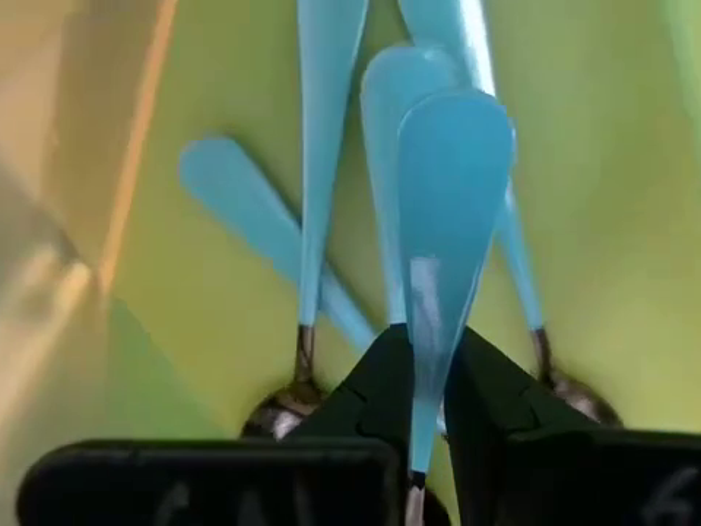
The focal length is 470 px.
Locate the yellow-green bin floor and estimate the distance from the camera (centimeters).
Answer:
(630,249), 12.5 centimeters

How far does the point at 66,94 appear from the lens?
0.129 meters

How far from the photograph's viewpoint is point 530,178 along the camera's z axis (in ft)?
0.396

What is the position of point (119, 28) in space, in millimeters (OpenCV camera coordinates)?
(-57, -58, 120)

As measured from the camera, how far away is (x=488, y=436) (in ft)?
0.227

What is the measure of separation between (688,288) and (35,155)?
18.7cm

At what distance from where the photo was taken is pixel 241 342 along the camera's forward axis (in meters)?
0.157

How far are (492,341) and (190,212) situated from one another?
0.097 metres

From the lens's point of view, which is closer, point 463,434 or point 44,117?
point 463,434

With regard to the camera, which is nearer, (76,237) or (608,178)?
(608,178)

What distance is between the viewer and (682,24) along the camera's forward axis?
102mm

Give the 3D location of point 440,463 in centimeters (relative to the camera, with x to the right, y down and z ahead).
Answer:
(3.0, 6.7, 15.8)

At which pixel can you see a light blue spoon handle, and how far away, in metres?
(447, 206), 0.075 metres

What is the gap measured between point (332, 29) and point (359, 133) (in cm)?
2.4

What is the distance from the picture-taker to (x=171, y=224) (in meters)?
0.141

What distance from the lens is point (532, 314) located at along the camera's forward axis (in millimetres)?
137

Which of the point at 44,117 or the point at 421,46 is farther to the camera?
the point at 44,117

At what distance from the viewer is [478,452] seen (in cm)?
7.5
